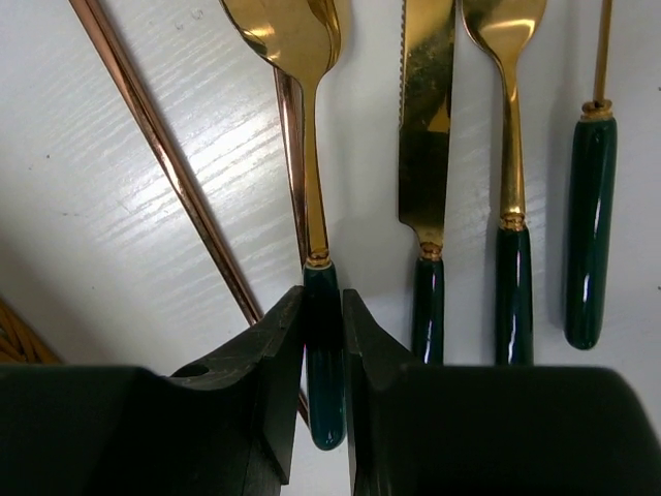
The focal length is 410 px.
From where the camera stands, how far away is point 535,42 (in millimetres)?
117

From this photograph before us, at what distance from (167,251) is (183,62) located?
6.6cm

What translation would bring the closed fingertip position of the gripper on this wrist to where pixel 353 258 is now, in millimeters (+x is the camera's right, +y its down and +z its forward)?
(11, -14, -2)

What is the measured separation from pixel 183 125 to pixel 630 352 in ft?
0.606

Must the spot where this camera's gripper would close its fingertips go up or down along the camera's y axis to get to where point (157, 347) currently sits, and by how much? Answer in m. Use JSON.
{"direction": "down", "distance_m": 0.024}

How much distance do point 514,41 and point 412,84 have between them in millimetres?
31

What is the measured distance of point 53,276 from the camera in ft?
0.517

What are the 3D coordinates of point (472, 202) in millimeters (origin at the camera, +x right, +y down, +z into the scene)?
(45, -14, 137)

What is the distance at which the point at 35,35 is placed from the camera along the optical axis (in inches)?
4.91

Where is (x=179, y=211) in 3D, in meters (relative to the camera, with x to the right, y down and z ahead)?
(-0.057, -0.012, 0.144)

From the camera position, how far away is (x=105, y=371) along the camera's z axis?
1.33 inches

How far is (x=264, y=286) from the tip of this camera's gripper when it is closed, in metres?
0.023

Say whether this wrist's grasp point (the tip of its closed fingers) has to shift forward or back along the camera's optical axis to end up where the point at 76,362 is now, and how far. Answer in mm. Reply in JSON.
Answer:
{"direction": "forward", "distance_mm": 24}

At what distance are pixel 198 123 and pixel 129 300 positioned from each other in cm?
7.7

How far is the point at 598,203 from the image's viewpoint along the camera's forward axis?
0.122 meters

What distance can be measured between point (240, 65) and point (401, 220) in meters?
0.071

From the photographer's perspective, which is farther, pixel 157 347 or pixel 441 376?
pixel 157 347

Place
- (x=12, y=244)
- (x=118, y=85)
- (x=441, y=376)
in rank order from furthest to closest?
(x=12, y=244), (x=118, y=85), (x=441, y=376)

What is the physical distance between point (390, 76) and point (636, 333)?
13.2 centimetres

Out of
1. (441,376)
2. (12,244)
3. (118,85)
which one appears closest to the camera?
(441,376)

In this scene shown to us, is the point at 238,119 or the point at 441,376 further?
the point at 238,119

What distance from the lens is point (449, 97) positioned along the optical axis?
123 millimetres

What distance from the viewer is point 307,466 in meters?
0.190

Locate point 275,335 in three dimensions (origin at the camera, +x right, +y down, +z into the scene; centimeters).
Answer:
(-1.5, 2.1, 9.7)

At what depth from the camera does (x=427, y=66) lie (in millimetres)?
119

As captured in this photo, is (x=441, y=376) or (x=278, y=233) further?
(x=278, y=233)

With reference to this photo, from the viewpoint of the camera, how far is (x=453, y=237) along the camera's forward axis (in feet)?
0.465
